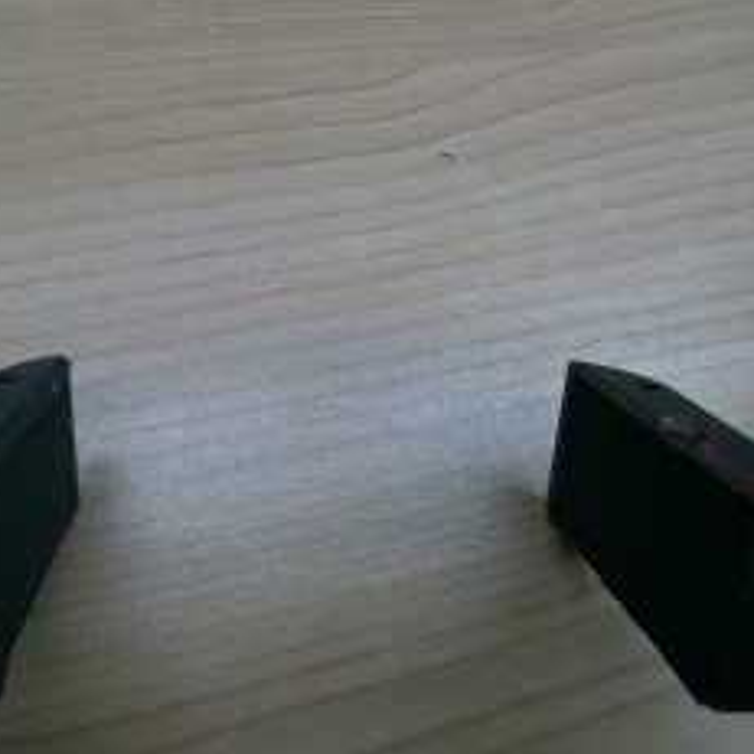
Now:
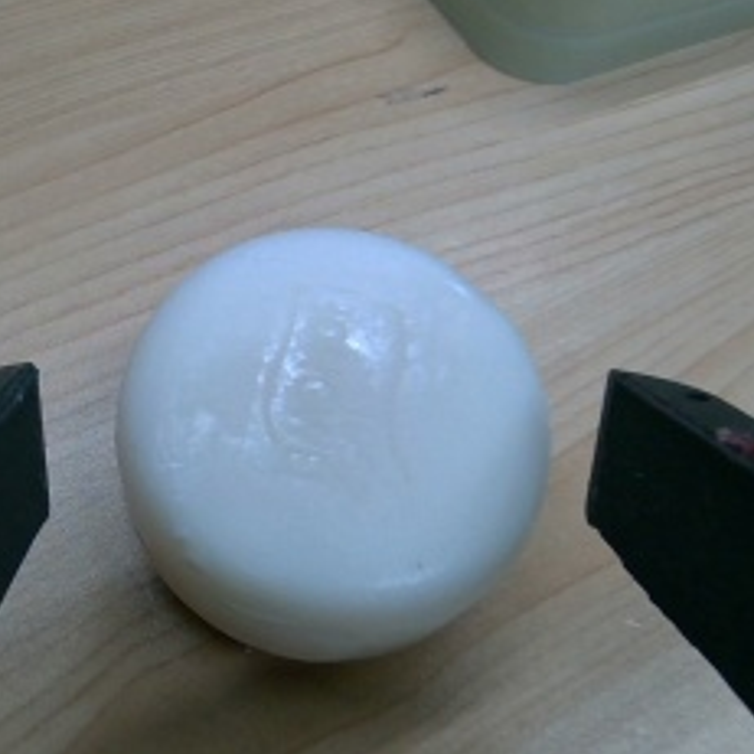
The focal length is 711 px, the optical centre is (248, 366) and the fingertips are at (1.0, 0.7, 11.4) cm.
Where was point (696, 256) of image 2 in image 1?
out of view
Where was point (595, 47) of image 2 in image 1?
out of view
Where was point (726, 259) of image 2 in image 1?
out of view
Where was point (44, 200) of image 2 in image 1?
[664, 97]
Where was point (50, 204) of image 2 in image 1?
[672, 102]
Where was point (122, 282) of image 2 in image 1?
out of view
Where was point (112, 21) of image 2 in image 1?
out of view
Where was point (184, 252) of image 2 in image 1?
out of view
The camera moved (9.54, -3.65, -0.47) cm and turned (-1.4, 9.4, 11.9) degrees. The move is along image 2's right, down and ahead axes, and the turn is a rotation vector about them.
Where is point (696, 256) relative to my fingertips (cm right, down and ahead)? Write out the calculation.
In image 1: out of view, so can't triangulate
Depth by eye ≈ 16.5 cm
Right of the camera = (x − centre x) × depth / focal length = (696 − 248) × 16.5 / 711 = 10.4 cm
Down from the camera = (y − centre y) × depth / focal length = (256 − 366) × 16.5 / 711 = -2.6 cm
Offset = (right, down, depth) − fingertips = (10.4, -2.6, 16.5) − (1.0, 0.7, 11.4) = (9.4, -3.3, 5.1) cm
Between the fingers? no
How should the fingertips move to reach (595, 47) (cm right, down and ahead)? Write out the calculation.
In image 1: out of view, so can't triangulate
Depth by eye ≈ 18.3 cm
Right of the camera = (x − centre x) × depth / focal length = (595 − 248) × 18.3 / 711 = 8.9 cm
Down from the camera = (y − centre y) × depth / focal length = (47 − 366) × 18.3 / 711 = -8.2 cm
Offset = (right, down, depth) − fingertips = (8.9, -8.2, 18.3) − (1.0, 0.7, 11.4) = (7.9, -8.9, 6.9) cm
Between the fingers? no
